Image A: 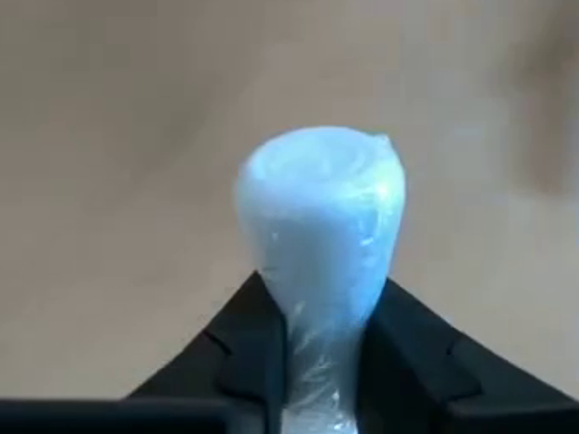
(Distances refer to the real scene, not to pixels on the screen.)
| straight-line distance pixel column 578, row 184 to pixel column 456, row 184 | 4 cm. |
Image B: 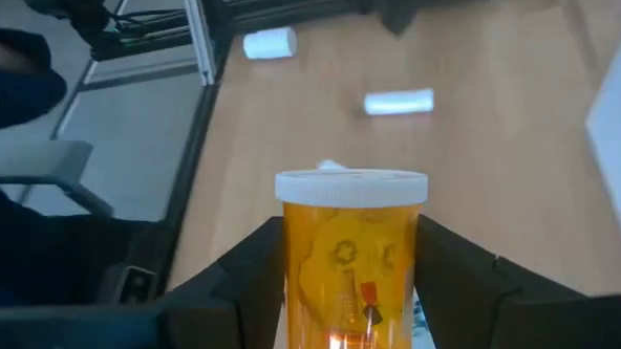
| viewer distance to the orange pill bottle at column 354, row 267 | 9 cm. |
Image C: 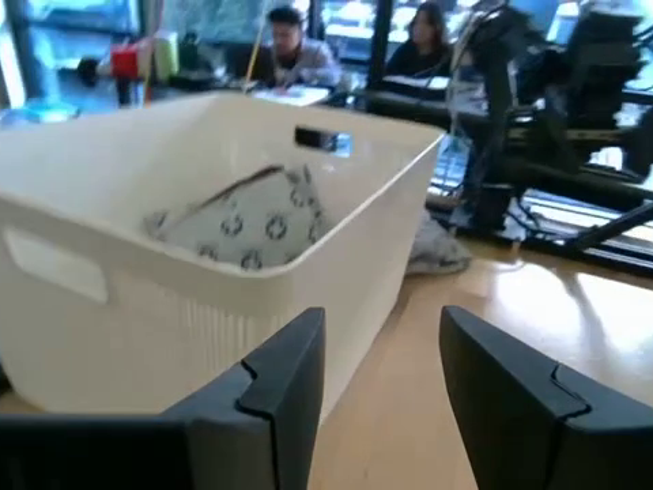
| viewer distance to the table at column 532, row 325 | 54 cm. |
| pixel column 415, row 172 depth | 38 cm. |
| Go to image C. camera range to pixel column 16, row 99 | 388 cm. |
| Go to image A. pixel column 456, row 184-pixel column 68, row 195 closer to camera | Pixel column 68, row 195. |
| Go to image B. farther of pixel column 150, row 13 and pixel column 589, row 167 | Pixel column 150, row 13. |
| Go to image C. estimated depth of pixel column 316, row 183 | 53 cm. |
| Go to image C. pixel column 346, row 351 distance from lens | 37 cm. |
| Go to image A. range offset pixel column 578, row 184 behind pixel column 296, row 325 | 7 cm. |
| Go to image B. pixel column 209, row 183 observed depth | 44 cm. |
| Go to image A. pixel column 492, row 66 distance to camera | 13 cm. |
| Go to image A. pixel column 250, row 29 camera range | 11 cm. |
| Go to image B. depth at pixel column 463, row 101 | 39 cm. |
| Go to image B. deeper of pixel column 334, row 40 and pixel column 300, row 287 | Pixel column 334, row 40. |
